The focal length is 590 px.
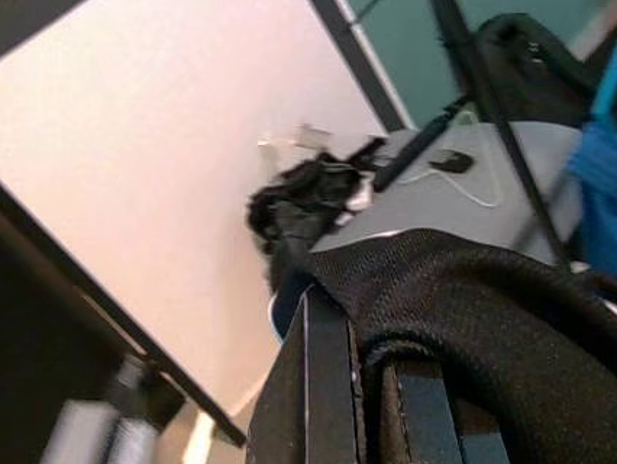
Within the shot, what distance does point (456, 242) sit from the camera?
11.0 centimetres

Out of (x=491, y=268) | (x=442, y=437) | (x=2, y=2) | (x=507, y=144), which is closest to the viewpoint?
(x=442, y=437)

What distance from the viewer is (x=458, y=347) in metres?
0.082

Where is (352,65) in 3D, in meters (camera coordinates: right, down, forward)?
(0.109, -0.400, 1.379)

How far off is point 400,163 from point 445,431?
3.864ft

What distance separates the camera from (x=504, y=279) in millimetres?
101

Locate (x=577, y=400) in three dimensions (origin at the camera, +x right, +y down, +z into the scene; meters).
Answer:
(0.039, 0.025, 0.085)

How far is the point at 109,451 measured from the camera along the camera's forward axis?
0.663ft

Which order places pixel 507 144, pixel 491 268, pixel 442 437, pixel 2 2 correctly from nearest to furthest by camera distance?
pixel 442 437 < pixel 491 268 < pixel 507 144 < pixel 2 2

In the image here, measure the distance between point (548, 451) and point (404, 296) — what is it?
2.9 centimetres

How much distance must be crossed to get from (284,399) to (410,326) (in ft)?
0.068

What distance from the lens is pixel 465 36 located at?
57.7 centimetres

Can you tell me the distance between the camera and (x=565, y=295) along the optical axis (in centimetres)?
10.2

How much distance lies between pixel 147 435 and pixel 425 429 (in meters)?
0.165

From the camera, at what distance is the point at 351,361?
0.263 ft

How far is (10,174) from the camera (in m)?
1.097

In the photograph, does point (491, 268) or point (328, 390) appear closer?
point (328, 390)

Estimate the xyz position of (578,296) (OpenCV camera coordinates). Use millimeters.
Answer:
(48, 11, 103)

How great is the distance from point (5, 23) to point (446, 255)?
1172mm

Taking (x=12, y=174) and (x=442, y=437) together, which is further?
(x=12, y=174)

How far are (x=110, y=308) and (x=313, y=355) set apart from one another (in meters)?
1.262

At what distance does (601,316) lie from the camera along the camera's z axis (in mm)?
102

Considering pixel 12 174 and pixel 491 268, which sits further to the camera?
pixel 12 174
